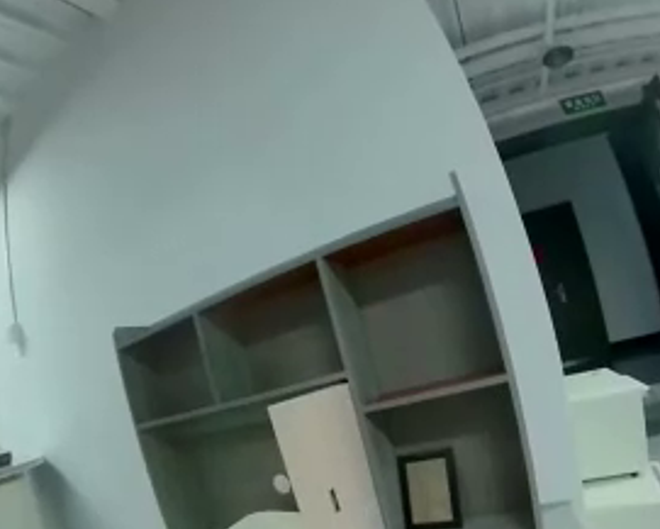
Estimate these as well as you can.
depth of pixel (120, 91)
117.5 cm.
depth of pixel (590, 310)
404.9 cm.
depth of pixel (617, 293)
380.8 cm.
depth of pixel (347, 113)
80.2 cm.
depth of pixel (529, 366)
58.0 cm.
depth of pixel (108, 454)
100.9 cm.
